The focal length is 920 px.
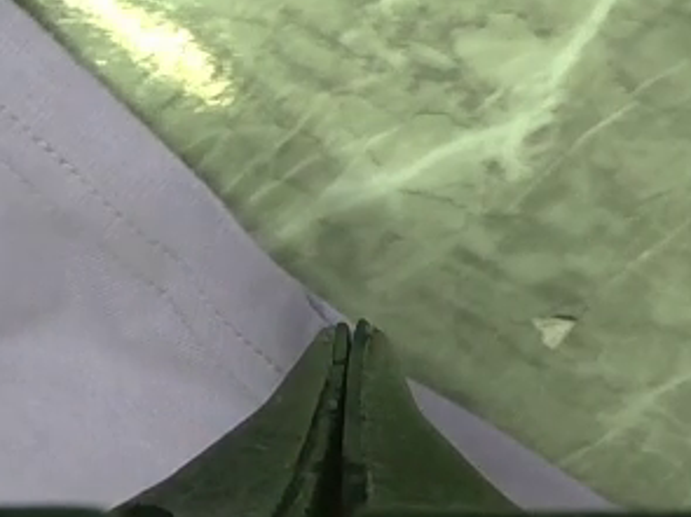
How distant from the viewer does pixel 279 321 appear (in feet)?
0.574

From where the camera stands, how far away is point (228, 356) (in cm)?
17.4

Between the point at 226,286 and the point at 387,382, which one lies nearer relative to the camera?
the point at 387,382

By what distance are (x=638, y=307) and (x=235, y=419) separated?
89mm

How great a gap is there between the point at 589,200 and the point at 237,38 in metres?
0.080

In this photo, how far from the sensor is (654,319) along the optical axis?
197 millimetres

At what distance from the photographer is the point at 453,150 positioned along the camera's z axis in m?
0.188

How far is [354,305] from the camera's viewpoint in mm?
189

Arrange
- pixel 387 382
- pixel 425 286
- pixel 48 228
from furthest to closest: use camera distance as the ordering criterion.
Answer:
pixel 425 286, pixel 48 228, pixel 387 382

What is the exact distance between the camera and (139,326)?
0.173 metres

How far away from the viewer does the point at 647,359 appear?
0.648ft

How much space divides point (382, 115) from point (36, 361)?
0.269ft

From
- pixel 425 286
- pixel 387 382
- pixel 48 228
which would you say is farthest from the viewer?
pixel 425 286

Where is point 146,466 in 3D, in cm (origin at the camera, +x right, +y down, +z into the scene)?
(-3.8, 4.0, 18.1)

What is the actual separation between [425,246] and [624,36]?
0.061 metres

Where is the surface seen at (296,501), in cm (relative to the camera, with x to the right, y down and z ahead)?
(-0.4, 2.2, 8.3)

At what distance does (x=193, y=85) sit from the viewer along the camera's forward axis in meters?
0.181

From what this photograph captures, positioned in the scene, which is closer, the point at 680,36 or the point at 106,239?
the point at 106,239

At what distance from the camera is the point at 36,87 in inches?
6.82

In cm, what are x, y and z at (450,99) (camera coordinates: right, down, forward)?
(2.2, -3.3, 18.7)

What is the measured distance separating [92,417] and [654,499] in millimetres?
121
